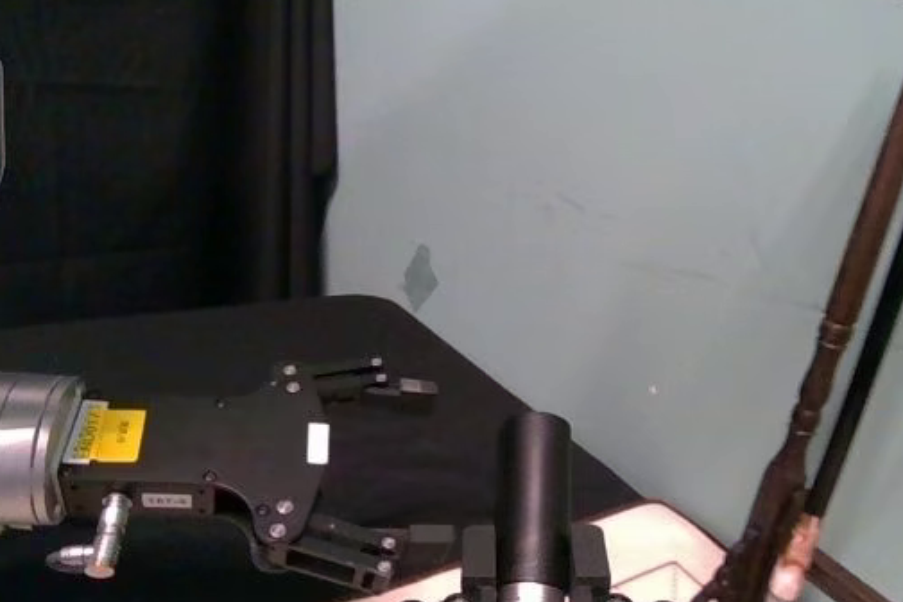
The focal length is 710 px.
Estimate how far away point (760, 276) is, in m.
0.435
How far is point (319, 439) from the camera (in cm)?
29.8
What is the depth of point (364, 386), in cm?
32.9
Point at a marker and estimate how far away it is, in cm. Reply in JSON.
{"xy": [534, 511], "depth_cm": 16.4}
